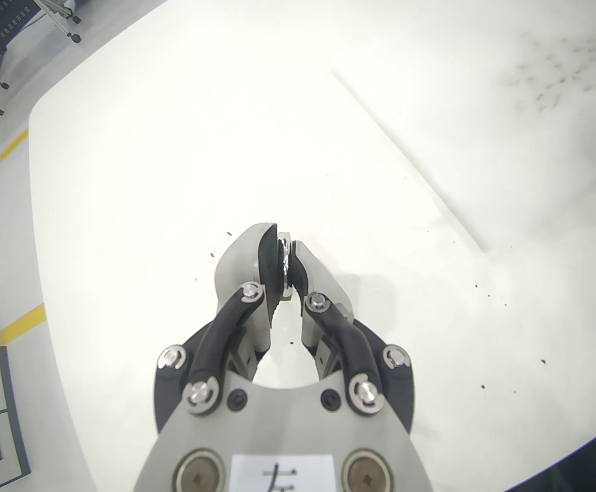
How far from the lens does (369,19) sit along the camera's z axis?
0.632 ft

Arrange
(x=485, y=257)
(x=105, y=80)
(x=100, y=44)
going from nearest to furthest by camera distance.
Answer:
(x=485, y=257) → (x=105, y=80) → (x=100, y=44)

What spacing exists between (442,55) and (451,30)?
0.104ft

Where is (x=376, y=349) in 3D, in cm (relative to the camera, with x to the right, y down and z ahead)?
(3.1, 3.6, 7.7)

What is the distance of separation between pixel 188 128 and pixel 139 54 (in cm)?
15.1

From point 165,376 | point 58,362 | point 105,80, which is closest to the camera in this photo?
point 165,376

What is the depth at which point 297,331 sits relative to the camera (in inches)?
6.61

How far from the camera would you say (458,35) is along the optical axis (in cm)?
17.2

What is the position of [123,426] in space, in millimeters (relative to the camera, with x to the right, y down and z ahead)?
(-151, 164, 188)

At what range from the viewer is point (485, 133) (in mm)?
157

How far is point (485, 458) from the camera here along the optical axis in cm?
13.2

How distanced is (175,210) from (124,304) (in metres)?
0.101

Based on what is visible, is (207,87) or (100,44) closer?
(207,87)

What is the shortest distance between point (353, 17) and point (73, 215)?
0.353 m

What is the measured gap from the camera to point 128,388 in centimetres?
19.1

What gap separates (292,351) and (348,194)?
12.8 cm

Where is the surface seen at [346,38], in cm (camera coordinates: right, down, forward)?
(5.2, -19.1, 19.4)

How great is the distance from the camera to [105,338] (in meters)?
0.202

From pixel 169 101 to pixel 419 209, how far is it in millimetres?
265

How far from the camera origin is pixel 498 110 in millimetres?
157

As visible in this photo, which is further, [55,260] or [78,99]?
[78,99]

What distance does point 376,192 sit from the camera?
0.554 feet
